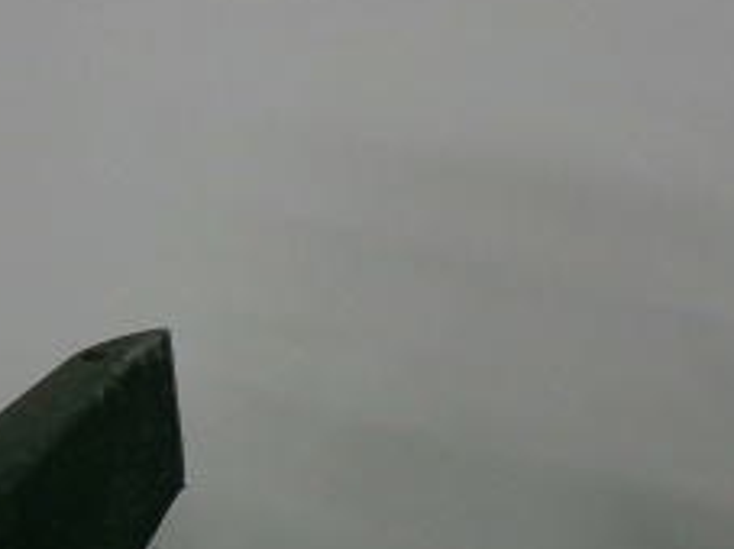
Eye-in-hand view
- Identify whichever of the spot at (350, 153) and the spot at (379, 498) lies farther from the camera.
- The spot at (350, 153) is the more distant one.
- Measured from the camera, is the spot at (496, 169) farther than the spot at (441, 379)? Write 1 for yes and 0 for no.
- 1
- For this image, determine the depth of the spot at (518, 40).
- Maybe 19.6 cm.
